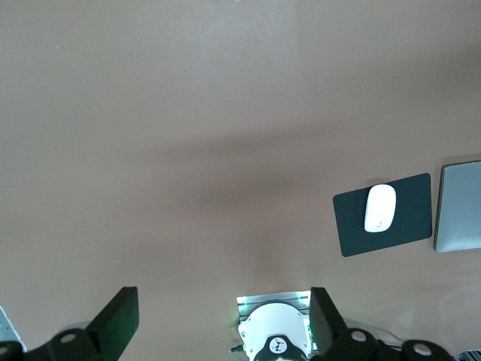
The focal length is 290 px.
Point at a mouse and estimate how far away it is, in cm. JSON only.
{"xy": [381, 198], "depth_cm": 59.6}
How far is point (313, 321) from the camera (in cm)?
14.5
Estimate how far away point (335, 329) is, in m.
0.113
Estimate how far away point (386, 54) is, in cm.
51.2
